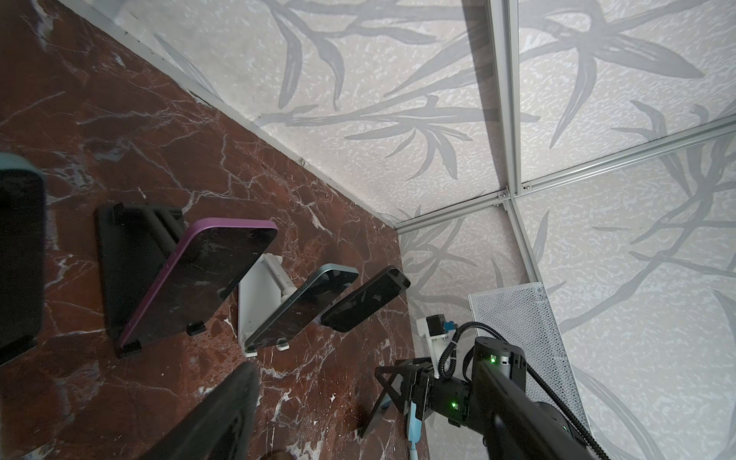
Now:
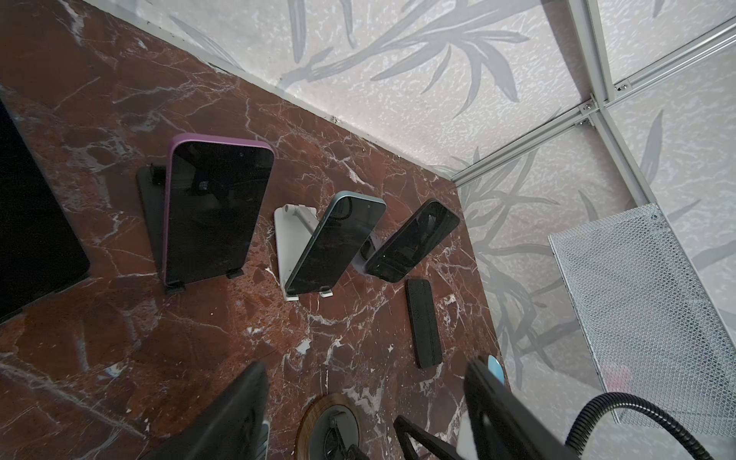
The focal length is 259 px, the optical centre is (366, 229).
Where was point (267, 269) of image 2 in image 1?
[226, 320]
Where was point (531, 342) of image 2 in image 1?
hidden
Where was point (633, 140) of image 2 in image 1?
[529, 227]
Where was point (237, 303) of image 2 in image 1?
[192, 359]
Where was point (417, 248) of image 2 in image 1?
[371, 304]
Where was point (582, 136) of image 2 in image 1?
[497, 215]
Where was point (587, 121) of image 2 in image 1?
[501, 205]
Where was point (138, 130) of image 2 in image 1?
[103, 158]
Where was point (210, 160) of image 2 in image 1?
[223, 240]
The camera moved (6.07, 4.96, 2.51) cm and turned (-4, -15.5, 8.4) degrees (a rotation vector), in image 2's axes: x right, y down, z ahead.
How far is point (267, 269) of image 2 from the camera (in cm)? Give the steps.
In image 1: (226, 320)
Lens distortion: small
Corrected for the turn = (226, 320) rotated by (4, 15.5, -8.4) degrees = (320, 305)
Shift in x = 320 − 267 = 53 px
Pixels from centre = 320 − 366 = -46 px
Depth = (focal length × move right − pixels from centre × move ahead) / shift = (259 × 6.07 − (-46) × 2.51) / 53 = (1572.13 − (-115.46)) / 53 = 1687.59 / 53 = 31.8 cm
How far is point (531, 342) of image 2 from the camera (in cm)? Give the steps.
In image 1: hidden, so can't triangulate
Estimated depth ≈ 67.1 cm
